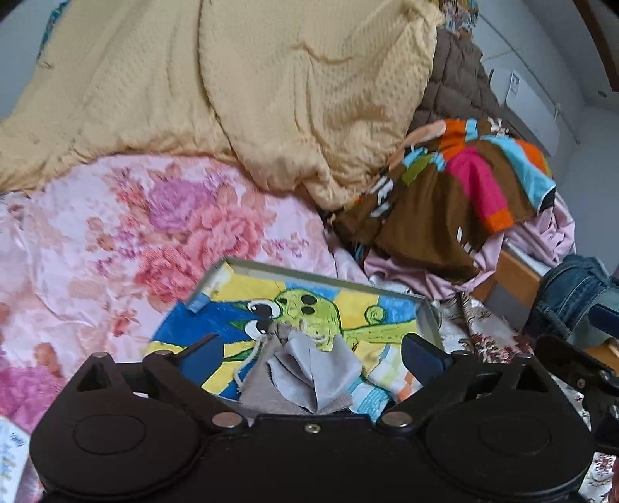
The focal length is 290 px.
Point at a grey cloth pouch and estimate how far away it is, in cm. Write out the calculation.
Pixel: (308, 376)
Opposite edges: (284, 345), (347, 392)
Size in the image = sqrt((347 - 284)^2 + (392 - 345)^2) = 79 px
True size ≈ 7.8 cm
Depth = focal length * true size / size in the image = 290 * 7.8 / 79 = 28.6 cm
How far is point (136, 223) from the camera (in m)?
0.45
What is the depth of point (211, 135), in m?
0.56
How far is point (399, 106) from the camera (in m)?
0.59
